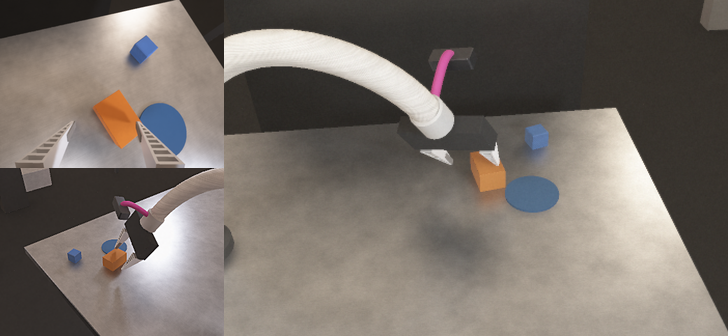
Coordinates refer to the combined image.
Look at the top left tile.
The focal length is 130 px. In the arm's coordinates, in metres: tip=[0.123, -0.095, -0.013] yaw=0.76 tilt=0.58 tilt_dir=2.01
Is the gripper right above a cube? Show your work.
Cube: at (143, 49)
Going straight down, the gripper lands at: (102, 123)
Error right in the image: about 0.064 m
Error up in the image: about 0.125 m
Image right, in the arm's axes = (cos(yaw), sin(yaw)) = (cos(0.76), sin(0.76)) = (0.725, 0.689)
Image up, in the arm's axes = (-sin(yaw), cos(yaw)) = (-0.689, 0.725)
Move = error right * image right + error up * image up = 0.064 * (0.725, 0.689) + 0.125 * (-0.689, 0.725) = (-0.040, 0.135) m
New position = tip + move = (0.123, -0.095) + (-0.040, 0.135) = (0.083, 0.040) m
Distance to move = sqrt((-0.040)^2 + 0.135^2) = 0.141 m
Lined up (within 0.02 m)? 0.141 >= 0.02, so no
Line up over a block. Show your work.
Block: at (118, 118)
Going straight down, the gripper lands at: (102, 123)
Error right in the image: about 0.017 m
Error up in the image: about 0.007 m
Image right, in the arm's axes = (cos(yaw), sin(yaw)) = (cos(0.76), sin(0.76)) = (0.725, 0.689)
Image up, in the arm's axes = (-sin(yaw), cos(yaw)) = (-0.689, 0.725)
Move = error right * image right + error up * image up = 0.017 * (0.725, 0.689) + 0.007 * (-0.689, 0.725) = (0.008, 0.017) m
New position = tip + move = (0.123, -0.095) + (0.008, 0.017) = (0.131, -0.078) m
Distance to move = sqrt(0.008^2 + 0.017^2) = 0.019 m
Lined up already (within 0.02 m)? 0.019 < 0.02, so yes
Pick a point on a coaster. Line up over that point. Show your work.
Coaster: at (166, 125)
Going straight down, the gripper lands at: (102, 123)
Error right in the image: about 0.112 m
Error up in the image: about -0.003 m
Image right, in the arm's axes = (cos(yaw), sin(yaw)) = (cos(0.76), sin(0.76)) = (0.725, 0.689)
Image up, in the arm's axes = (-sin(yaw), cos(yaw)) = (-0.689, 0.725)
Move = error right * image right + error up * image up = 0.112 * (0.725, 0.689) + (-0.003) * (-0.689, 0.725) = (0.083, 0.075) m
New position = tip + move = (0.123, -0.095) + (0.083, 0.075) = (0.206, -0.020) m
Distance to move = sqrt(0.083^2 + 0.075^2) = 0.112 m
Lined up already (within 0.02 m)? 0.112 >= 0.02, so no
